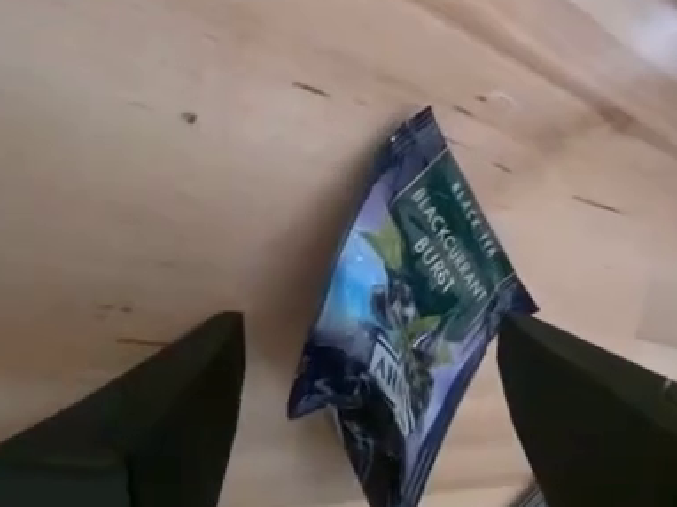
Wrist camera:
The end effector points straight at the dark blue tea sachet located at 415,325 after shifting 0.8 cm right and 0.1 cm up.
